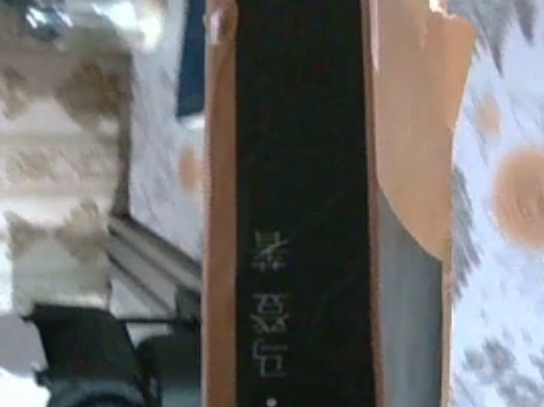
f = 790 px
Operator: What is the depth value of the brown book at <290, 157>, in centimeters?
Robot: Roughly 6.3 centimeters.
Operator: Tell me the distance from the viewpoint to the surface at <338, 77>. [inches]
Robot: Roughly 2.5 inches.
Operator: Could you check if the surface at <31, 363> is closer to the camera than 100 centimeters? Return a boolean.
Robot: True
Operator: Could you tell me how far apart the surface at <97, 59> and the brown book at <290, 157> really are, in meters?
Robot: Roughly 0.764 meters.
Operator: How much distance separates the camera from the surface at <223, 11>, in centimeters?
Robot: Roughly 6.7 centimeters.
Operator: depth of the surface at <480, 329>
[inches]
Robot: Roughly 13.2 inches.
